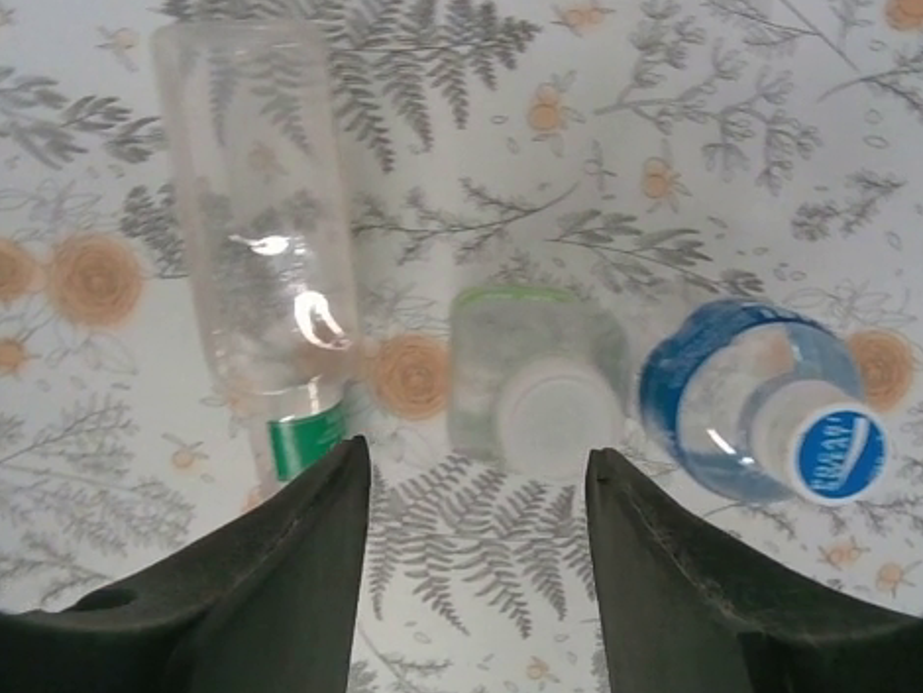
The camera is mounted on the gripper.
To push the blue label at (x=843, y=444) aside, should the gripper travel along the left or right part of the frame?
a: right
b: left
a
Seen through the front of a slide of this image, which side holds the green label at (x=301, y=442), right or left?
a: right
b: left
b
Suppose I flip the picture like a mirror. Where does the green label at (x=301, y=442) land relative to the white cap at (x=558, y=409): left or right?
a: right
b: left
a
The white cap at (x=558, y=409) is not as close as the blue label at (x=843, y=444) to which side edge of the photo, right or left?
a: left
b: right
b
